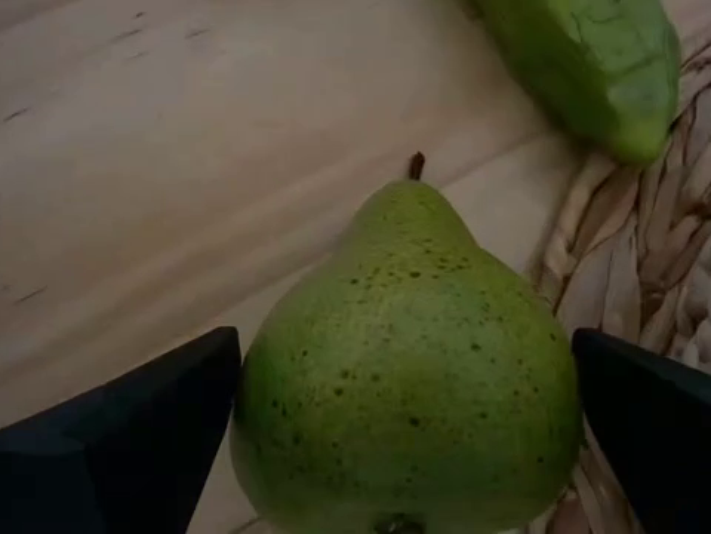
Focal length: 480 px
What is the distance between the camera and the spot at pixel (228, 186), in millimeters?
about 151 mm
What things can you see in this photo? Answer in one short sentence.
I can see a speckled green pear, part of another green item, a woven mat, a light wooden surface and two dark gripper fingers.
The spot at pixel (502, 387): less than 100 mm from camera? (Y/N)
Y
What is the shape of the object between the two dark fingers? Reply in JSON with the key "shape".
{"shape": "rounded and wide at the bottom, narrowing toward the top"}
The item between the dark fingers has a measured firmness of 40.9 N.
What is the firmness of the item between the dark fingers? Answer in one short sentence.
Its firmness is 40.9 N.
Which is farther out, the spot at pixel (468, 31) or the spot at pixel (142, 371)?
the spot at pixel (468, 31)
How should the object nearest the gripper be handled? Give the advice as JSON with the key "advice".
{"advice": "Grip it gently around its wide part so it doesn't bruise, and don't lift it by the stem."}
